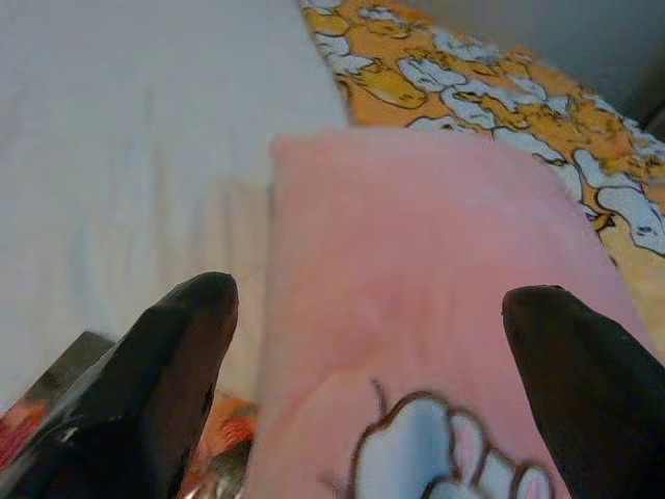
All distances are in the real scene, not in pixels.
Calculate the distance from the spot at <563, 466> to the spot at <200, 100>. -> approx. 48.8cm
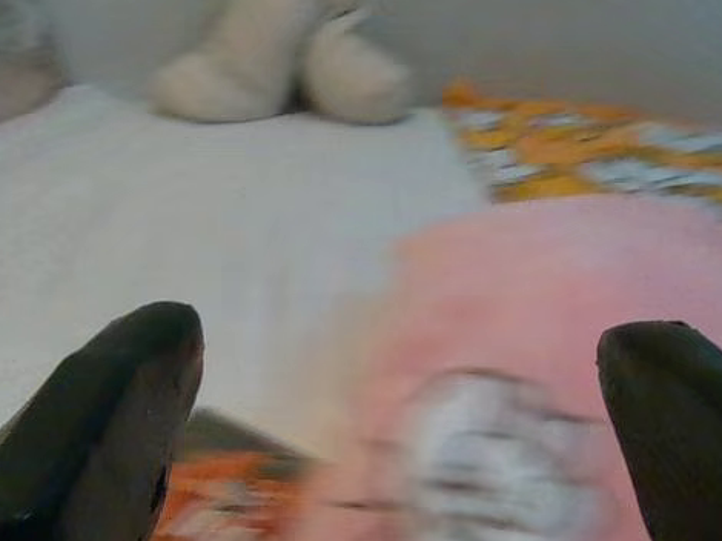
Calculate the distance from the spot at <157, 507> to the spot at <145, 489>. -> approx. 0.8cm
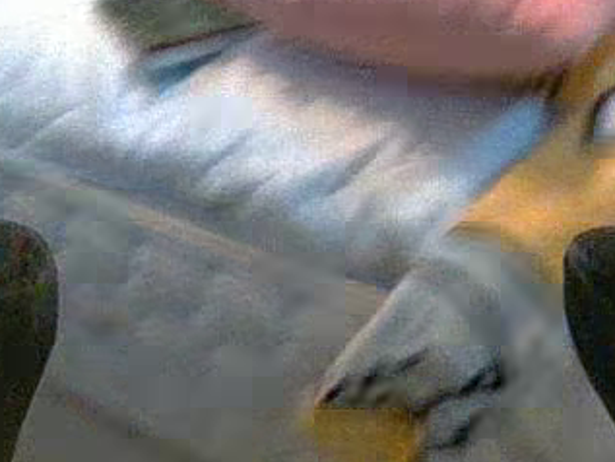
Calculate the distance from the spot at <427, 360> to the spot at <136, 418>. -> approx. 33.7cm
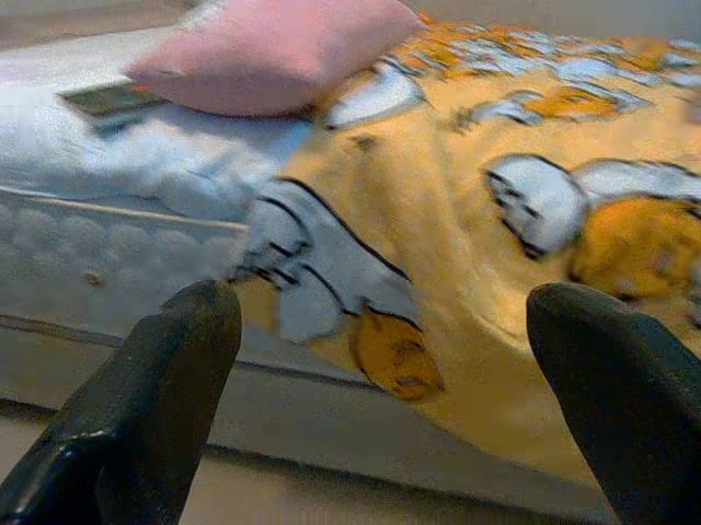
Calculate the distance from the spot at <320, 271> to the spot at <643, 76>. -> approx. 64.1cm
